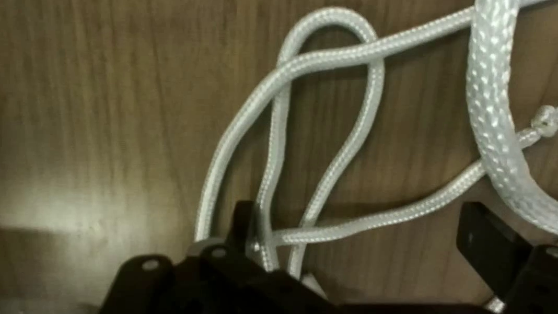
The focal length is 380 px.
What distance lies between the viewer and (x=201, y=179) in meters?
0.160

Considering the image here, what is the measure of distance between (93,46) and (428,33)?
0.121 m

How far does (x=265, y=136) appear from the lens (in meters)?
0.154

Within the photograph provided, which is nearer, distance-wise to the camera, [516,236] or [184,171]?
[516,236]

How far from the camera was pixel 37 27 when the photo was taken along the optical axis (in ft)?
0.450

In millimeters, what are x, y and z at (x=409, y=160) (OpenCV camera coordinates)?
(55, 1, 161)

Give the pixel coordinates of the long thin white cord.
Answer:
(334,57)

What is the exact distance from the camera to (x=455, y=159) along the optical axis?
0.531ft

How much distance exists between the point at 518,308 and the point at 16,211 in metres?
0.180

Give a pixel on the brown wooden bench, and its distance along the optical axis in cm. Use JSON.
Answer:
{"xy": [91, 102], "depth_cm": 14.7}

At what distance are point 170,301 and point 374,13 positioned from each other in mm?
118

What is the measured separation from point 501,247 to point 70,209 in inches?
6.54

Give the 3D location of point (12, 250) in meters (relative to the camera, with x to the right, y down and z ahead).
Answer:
(-0.115, 0.041, 0.168)

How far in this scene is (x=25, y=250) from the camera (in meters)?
0.168

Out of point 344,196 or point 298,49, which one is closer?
point 298,49

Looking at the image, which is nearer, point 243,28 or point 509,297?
point 509,297

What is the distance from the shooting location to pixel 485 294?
18.8 cm

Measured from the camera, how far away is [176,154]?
156 mm

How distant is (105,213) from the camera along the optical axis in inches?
6.44
